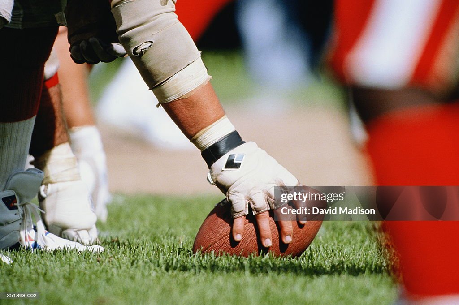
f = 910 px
Tell me how long the white arm tape near (213, 133) is, end to end.
That's around 9 cm.

What's the camera's distance to the white arm tape near (213, 133)?
185 cm or so.

